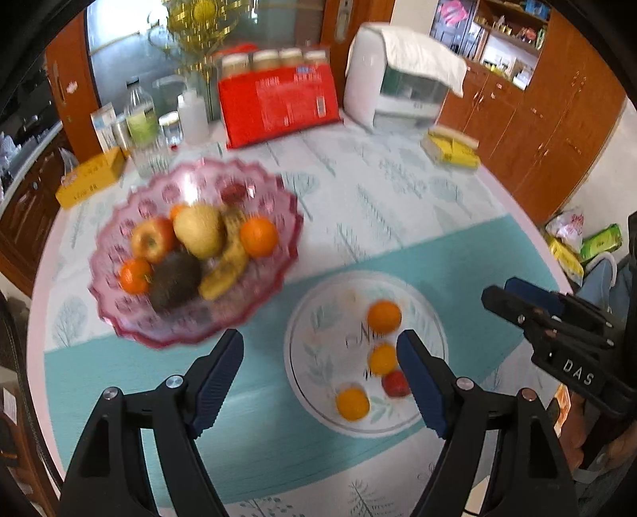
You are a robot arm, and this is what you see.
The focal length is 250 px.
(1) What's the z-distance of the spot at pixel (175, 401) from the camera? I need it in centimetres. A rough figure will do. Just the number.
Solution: 6
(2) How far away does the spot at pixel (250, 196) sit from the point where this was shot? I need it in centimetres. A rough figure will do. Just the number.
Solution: 32
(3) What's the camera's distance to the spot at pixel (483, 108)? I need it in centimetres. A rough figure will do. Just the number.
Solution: 132
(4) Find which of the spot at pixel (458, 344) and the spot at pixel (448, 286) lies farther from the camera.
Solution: spot at pixel (448, 286)
